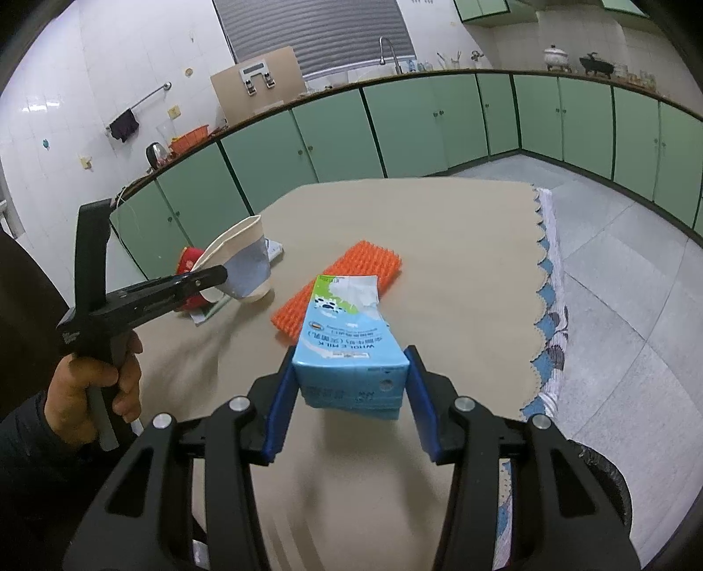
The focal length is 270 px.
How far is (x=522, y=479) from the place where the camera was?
0.170 ft

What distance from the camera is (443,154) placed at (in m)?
1.638

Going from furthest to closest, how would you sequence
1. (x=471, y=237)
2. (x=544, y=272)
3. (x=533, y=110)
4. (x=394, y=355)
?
(x=533, y=110)
(x=471, y=237)
(x=544, y=272)
(x=394, y=355)

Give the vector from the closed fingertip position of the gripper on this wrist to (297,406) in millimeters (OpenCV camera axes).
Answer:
(-44, 55, 63)

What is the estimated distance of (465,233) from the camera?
0.294 metres

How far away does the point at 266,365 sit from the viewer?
23.3cm

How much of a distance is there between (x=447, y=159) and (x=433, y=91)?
0.504m

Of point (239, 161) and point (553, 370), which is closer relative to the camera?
point (553, 370)

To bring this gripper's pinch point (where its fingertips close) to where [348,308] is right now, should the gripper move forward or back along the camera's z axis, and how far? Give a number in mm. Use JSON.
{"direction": "forward", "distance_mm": 29}

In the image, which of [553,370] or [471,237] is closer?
[553,370]

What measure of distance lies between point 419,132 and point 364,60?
0.824m

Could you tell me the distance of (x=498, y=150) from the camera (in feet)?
5.705

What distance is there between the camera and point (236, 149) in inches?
49.35

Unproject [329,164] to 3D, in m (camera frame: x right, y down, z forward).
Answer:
(-0.139, -0.734, 1.482)

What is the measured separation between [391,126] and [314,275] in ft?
4.976

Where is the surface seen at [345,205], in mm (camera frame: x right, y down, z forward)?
(-13, -141, 449)

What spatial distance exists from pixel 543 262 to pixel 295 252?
31.4cm

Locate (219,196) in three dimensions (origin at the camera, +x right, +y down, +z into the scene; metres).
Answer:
(-0.772, -0.534, 1.365)

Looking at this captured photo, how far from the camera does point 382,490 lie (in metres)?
0.129

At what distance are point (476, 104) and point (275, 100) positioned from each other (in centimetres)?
139.0

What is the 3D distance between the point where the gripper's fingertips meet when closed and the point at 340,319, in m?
0.026

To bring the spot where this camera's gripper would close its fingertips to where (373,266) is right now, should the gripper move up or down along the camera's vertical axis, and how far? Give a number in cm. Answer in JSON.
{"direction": "up", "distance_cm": 5.8}

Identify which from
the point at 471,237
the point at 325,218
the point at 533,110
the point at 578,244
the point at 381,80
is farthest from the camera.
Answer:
the point at 533,110

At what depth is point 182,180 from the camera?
1.226 metres

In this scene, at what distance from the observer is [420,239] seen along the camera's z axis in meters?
0.310

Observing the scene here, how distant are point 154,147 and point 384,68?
1721 mm

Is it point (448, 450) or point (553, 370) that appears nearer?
point (448, 450)
